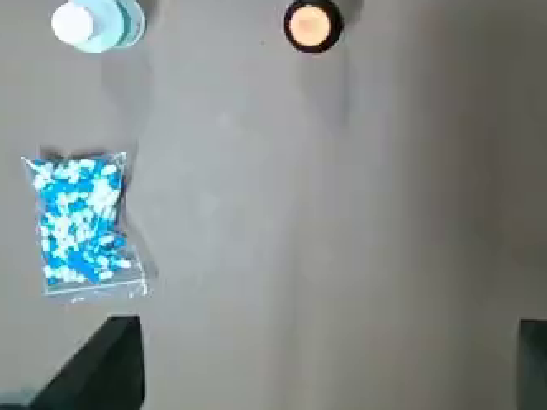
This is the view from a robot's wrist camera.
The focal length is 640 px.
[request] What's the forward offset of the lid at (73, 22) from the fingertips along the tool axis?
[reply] Approx. 30.5 cm.
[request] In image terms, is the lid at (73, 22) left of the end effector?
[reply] Yes.
